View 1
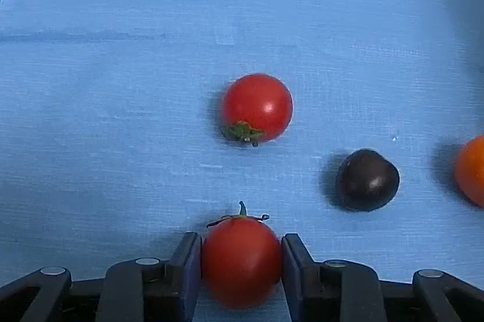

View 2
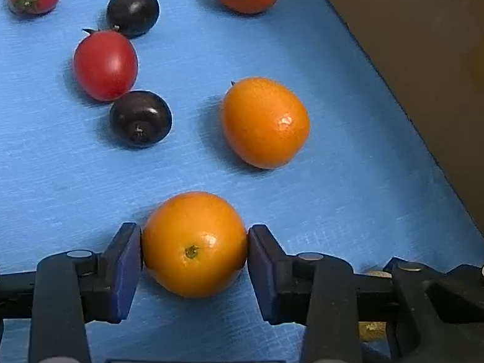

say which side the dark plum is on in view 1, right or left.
right
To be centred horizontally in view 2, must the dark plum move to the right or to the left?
right
